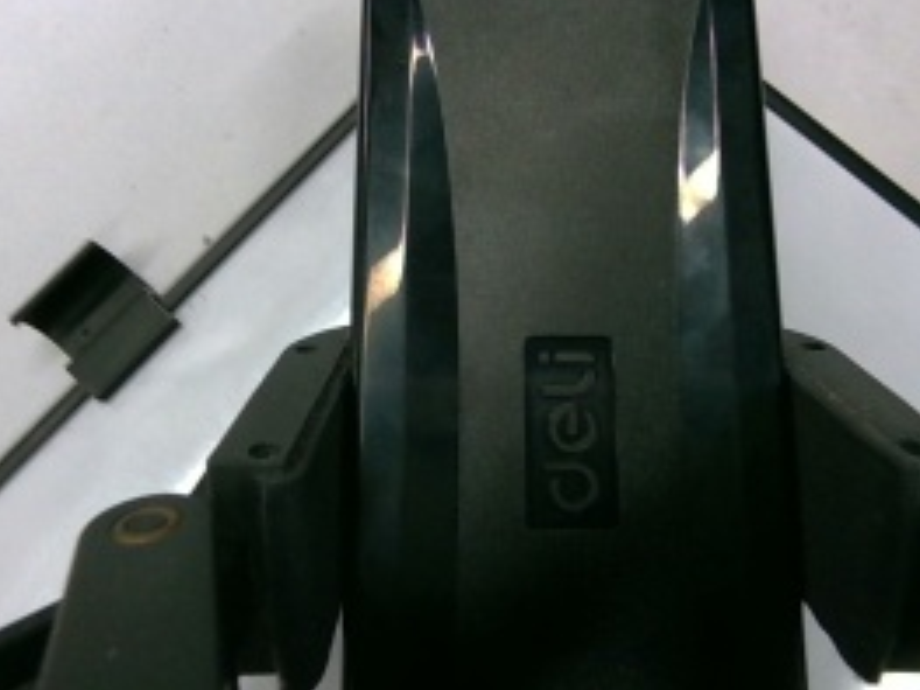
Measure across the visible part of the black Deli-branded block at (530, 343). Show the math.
True size ≈ 4.4 cm
Edge pixels: (358, 343), (778, 343)
Size in the image = 778 − 358 = 420 px
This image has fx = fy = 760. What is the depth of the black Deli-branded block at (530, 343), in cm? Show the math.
Distance from the camera = focal length × true size ÷ size in the image = 760 × 4.4 ÷ 420 = 8.0 cm
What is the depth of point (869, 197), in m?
0.12
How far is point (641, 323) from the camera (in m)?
0.08
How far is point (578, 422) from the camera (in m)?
0.08
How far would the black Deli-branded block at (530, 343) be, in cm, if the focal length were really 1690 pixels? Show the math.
Distance from the camera = focal length × true size ÷ size in the image = 1690 × 4.4 ÷ 420 = 17.7 cm
